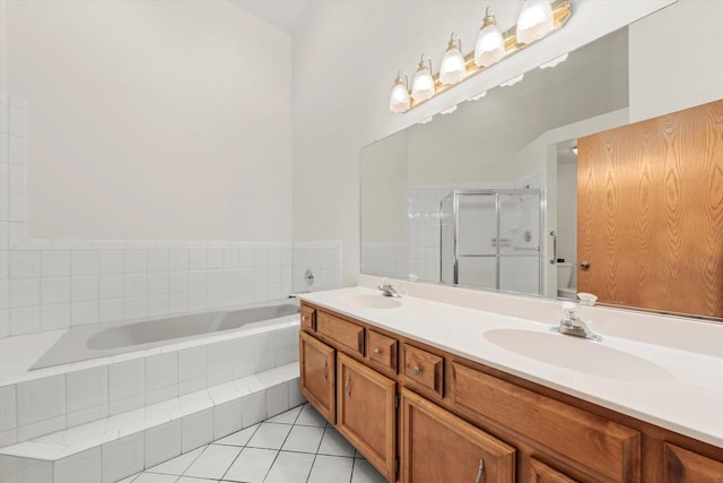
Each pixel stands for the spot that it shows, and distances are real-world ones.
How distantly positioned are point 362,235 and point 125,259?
1.78 metres

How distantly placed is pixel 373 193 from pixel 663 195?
144 cm

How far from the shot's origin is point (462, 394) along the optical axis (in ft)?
2.83

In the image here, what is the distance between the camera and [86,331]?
1.91 meters

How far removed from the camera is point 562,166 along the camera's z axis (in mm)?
1100

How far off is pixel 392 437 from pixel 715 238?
1.15 m

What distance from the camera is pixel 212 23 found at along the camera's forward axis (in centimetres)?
259

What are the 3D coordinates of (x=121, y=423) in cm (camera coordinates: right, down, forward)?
(-116, 88, 142)

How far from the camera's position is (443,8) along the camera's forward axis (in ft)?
4.97

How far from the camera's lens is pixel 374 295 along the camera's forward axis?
1.77 metres

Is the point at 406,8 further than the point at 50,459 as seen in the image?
Yes

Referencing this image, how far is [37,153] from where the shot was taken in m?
1.92

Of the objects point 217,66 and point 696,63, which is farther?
point 217,66

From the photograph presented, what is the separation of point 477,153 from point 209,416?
1.93 metres

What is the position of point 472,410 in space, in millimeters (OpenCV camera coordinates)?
(316, 478, 835)

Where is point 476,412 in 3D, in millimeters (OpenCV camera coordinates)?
(323, 480, 829)

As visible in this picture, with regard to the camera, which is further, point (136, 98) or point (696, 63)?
point (136, 98)

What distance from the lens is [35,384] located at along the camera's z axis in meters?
1.30

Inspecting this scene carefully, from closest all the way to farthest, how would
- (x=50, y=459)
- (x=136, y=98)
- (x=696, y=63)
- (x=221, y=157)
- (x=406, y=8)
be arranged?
(x=696, y=63)
(x=50, y=459)
(x=406, y=8)
(x=136, y=98)
(x=221, y=157)

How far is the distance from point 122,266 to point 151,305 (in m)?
0.36

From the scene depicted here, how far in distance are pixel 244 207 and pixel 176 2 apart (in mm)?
1721

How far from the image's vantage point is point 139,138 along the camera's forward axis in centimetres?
226

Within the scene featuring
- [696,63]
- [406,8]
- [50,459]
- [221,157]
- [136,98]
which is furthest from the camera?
[221,157]
